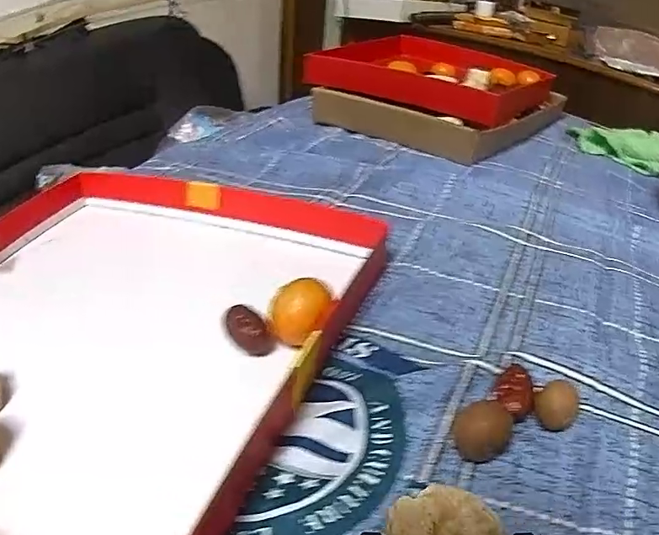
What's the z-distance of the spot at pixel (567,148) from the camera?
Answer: 22.8in.
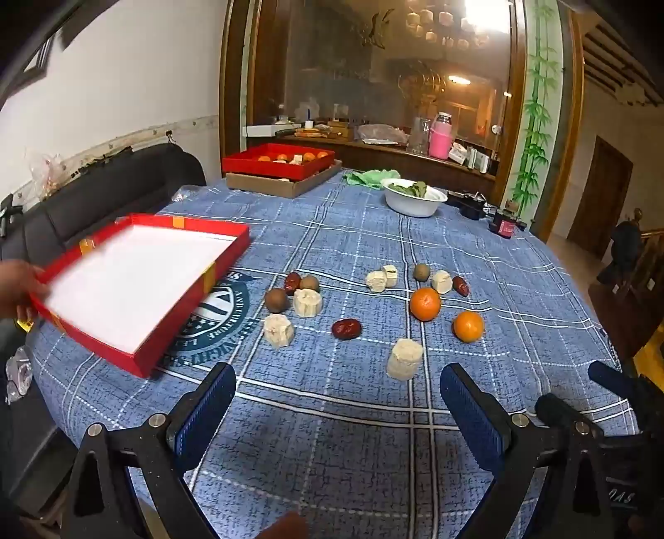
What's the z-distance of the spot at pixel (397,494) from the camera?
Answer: 4.9in.
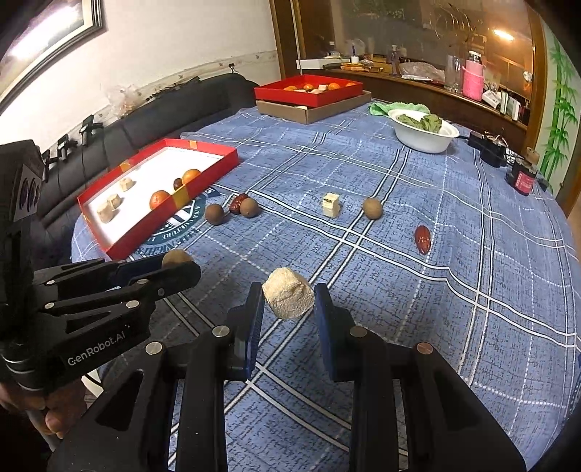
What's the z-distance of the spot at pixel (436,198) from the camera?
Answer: 9.8in.
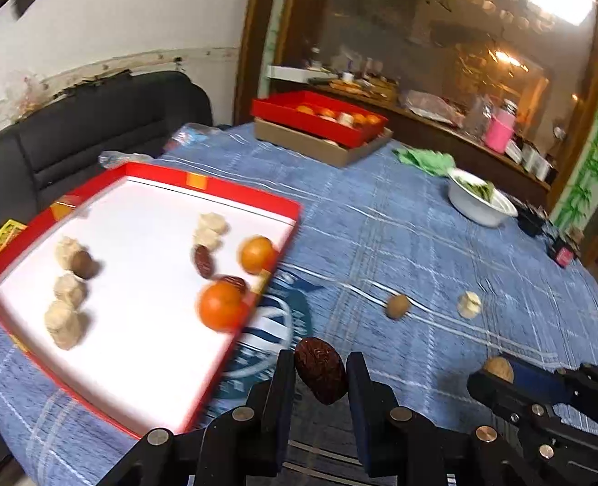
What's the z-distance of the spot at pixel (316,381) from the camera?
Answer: 4.1in.
